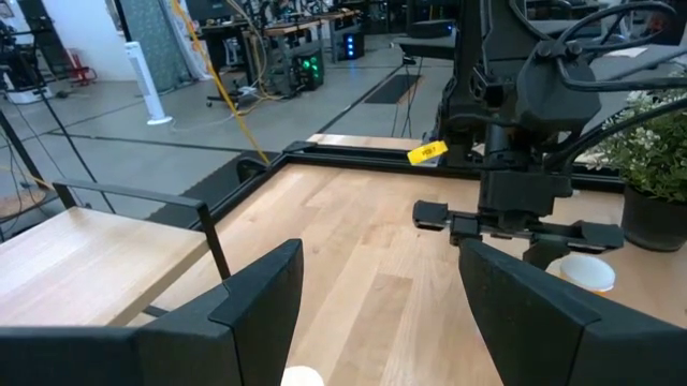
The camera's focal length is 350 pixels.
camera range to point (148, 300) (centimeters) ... 25.1
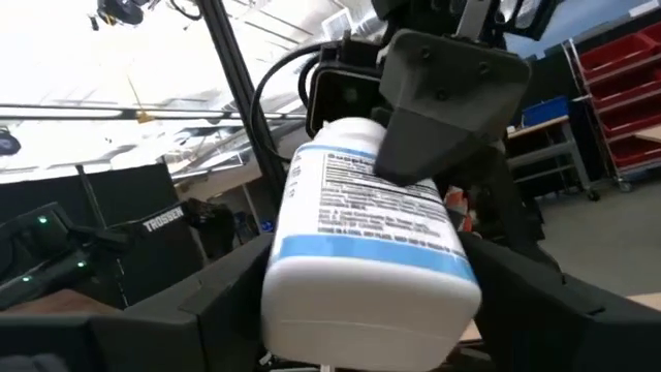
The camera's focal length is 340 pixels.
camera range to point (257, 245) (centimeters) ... 9.3
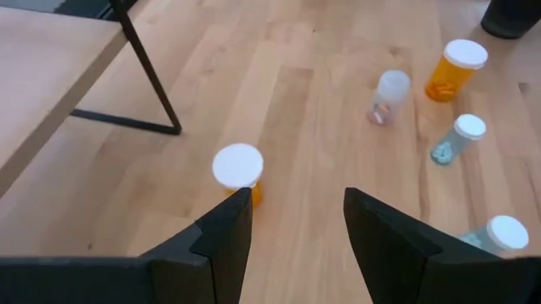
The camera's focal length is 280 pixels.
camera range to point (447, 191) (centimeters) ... 29.5
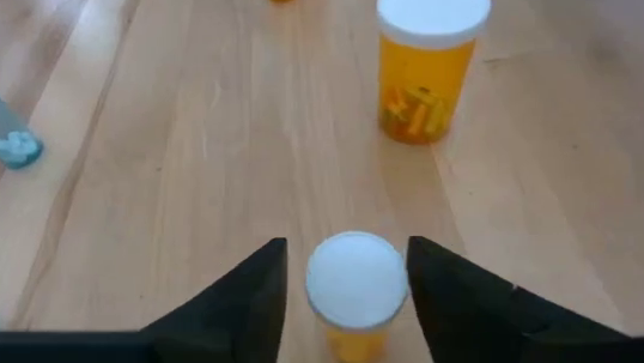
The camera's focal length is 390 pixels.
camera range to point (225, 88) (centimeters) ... 23.7
